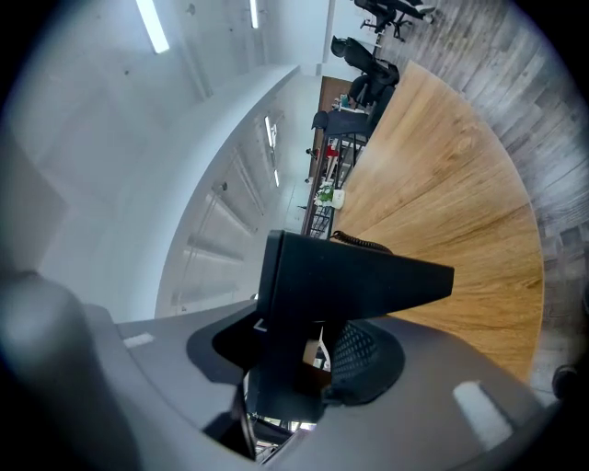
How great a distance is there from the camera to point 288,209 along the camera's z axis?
621.1 centimetres

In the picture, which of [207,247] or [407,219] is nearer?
[407,219]

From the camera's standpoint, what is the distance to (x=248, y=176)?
464.2 cm

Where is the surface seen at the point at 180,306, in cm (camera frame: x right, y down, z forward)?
(-291.2, 181.6, 270.2)

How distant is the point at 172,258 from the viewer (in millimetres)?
1084

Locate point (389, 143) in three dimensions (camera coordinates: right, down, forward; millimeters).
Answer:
(320, -312, 371)

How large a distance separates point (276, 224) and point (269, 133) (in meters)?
3.804

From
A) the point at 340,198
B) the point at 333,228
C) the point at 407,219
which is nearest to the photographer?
the point at 407,219

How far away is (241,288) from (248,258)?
55.81 inches

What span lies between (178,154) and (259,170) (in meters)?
4.308

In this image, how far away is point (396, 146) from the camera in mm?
331

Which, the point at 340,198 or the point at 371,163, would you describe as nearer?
the point at 371,163

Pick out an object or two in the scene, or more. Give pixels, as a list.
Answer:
- telephone (340, 276)

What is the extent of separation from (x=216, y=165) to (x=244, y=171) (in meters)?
3.168

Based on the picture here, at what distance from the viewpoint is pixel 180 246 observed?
1.177 metres

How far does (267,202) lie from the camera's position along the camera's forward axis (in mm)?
6264

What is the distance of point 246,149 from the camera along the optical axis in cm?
391.0

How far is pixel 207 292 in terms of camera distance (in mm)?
4006
